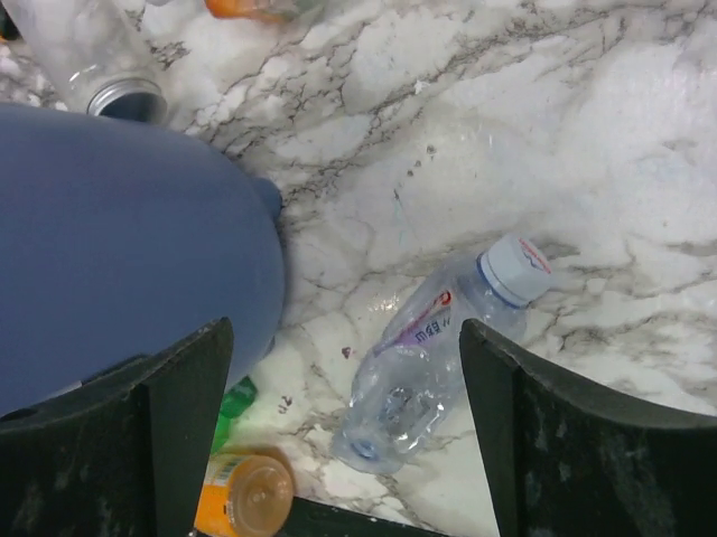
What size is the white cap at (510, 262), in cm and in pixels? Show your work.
True size ≈ 3.3 cm
Edge pixels: (496, 243), (537, 298)
Size in the image = √((537 − 496)² + (298 − 243)²) = 69 px
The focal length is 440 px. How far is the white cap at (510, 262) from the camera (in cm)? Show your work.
Depth = focal length × true size ÷ size in the image = 440 × 3.3 ÷ 69 = 21.0 cm
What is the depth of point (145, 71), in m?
0.319
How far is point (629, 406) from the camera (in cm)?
7.3
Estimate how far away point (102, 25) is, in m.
0.314
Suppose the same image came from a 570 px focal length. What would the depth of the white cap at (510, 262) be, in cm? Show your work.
Depth = focal length × true size ÷ size in the image = 570 × 3.3 ÷ 69 = 27.3 cm
